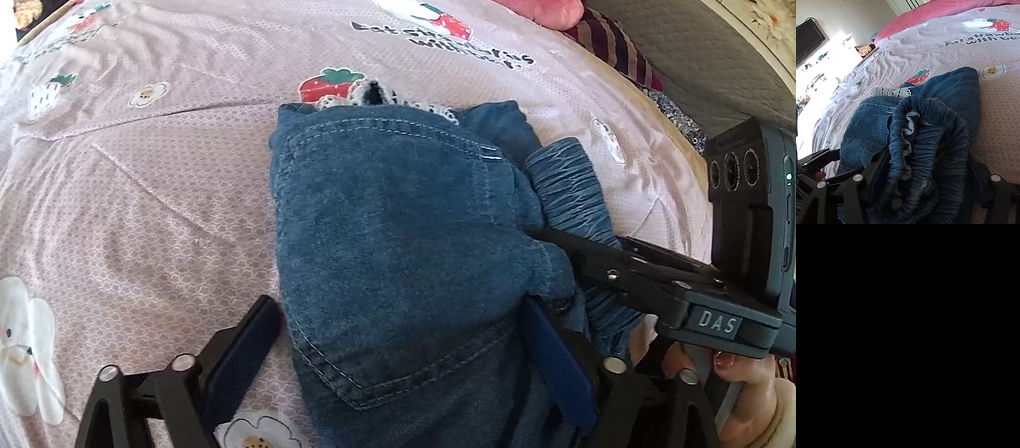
[request] Depth of pixel (840, 70) minus depth of pixel (932, 134)? [centimetres] Tell me briefly.
[reply] My estimate is 138.6 centimeters.
[request] What's the z-distance of the bunched elastic waistband at (928, 160) from the camera? [centimetres] Tell me briefly.
[reply] Roughly 8.3 centimeters from the viewpoint.
[request] Find the real distance, not the image one, between the bunched elastic waistband at (928, 160) and pixel (932, 134). [centimetres] Tell me briefly.
[reply] Looks like 1.8 centimeters.
[request] Give me the range from the camera to pixel (908, 37). [centimetres] Tell me briefly.
[reply] Maybe 55.6 centimeters.
[request] Find the distance between pixel (908, 37) and pixel (958, 106). [centimetres] Tell me briefly.
[reply] About 56.2 centimeters apart.
[request] How far into the scene is pixel (958, 106), counting from the camera? [centimetres] Tell me briefly.
[reply] About 11.3 centimeters.
